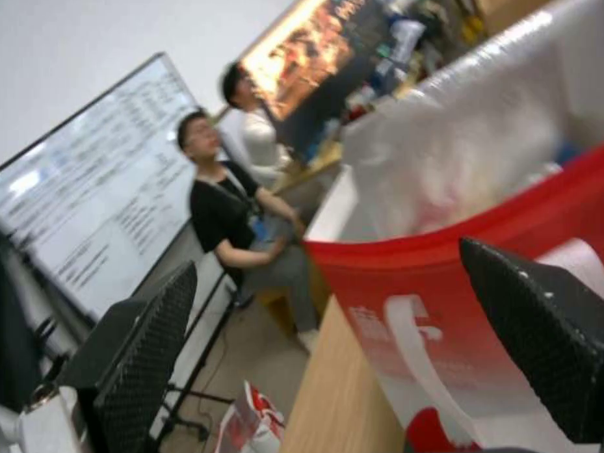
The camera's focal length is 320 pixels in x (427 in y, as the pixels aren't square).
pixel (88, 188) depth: 79.9 inches
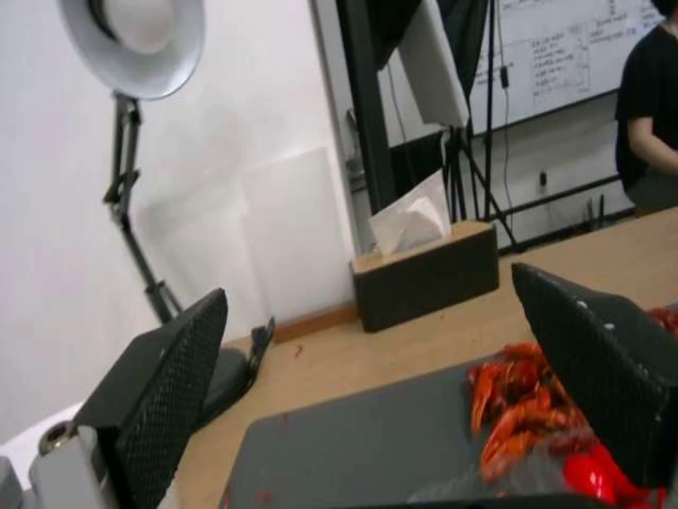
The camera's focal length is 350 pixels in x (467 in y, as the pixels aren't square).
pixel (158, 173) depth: 24.3 inches
